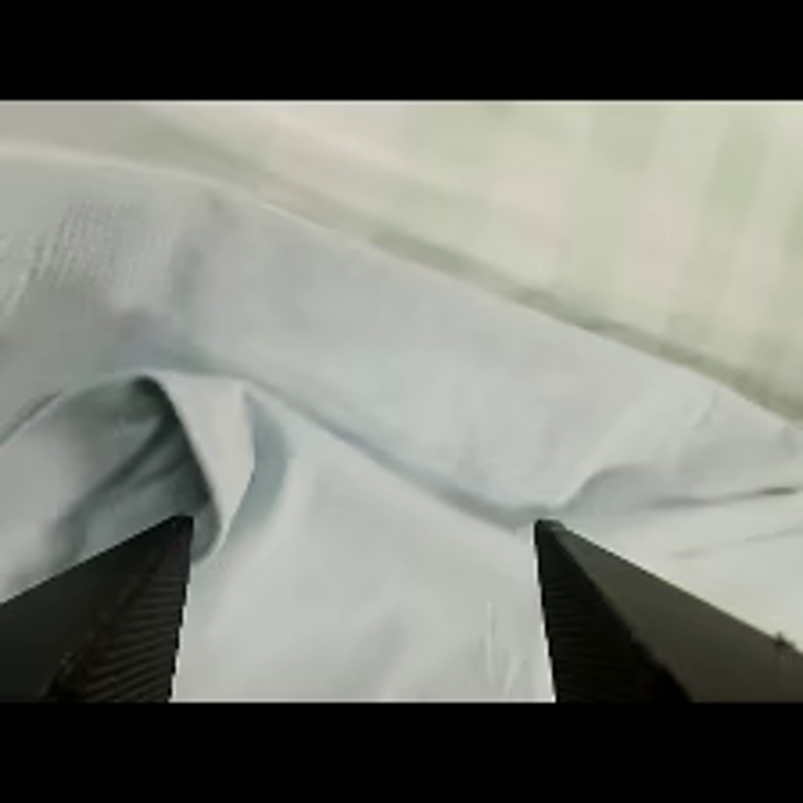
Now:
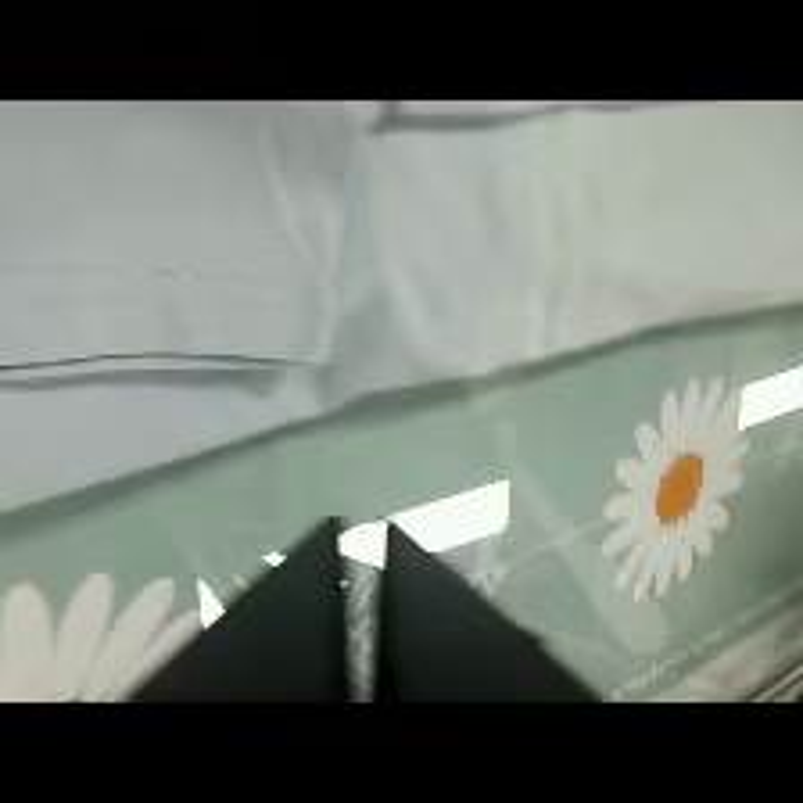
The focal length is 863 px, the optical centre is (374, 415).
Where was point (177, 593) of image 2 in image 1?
out of view
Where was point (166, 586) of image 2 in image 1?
out of view
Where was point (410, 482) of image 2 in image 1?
out of view
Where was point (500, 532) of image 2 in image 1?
out of view
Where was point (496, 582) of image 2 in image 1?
out of view
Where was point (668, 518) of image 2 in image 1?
out of view
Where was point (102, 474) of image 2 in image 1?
out of view
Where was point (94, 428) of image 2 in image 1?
out of view
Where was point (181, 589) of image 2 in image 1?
out of view
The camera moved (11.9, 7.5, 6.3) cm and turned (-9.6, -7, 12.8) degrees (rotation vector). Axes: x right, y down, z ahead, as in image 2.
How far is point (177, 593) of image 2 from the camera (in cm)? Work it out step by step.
Match in image 1: out of view, so can't triangulate
Depth ≈ 27.2 cm
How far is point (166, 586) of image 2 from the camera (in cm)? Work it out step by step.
Match in image 1: out of view, so can't triangulate
Depth ≈ 26.9 cm
